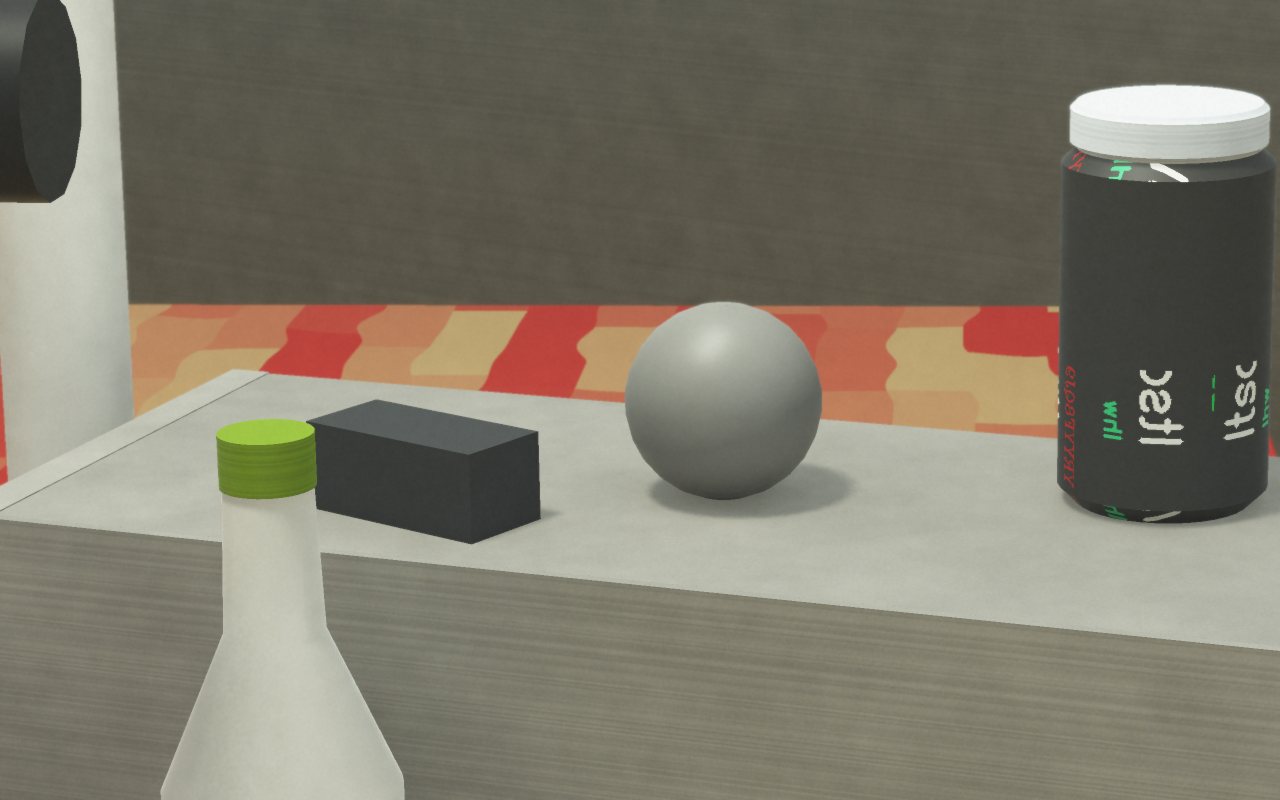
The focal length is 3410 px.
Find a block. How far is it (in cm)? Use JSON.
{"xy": [427, 470], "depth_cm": 112.0}
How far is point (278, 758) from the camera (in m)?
1.04
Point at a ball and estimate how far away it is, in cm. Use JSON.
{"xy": [723, 400], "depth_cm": 112.1}
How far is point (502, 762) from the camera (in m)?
1.10
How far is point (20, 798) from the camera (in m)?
1.18
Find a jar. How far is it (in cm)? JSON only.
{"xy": [1166, 303], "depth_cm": 109.7}
